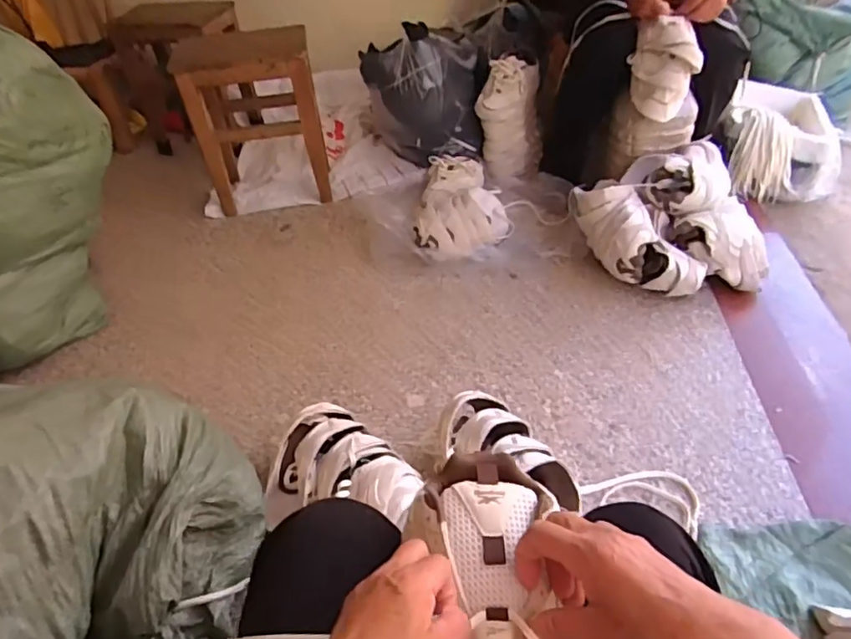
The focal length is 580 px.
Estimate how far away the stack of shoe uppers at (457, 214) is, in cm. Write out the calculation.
Edges: (463, 157), (463, 257)
True size ≈ 25.5 cm
Size in the image = 257 − 157 = 100 px
Depth = focal length × true size ÷ size in the image = 580 × 25.5 ÷ 100 = 147.9 cm
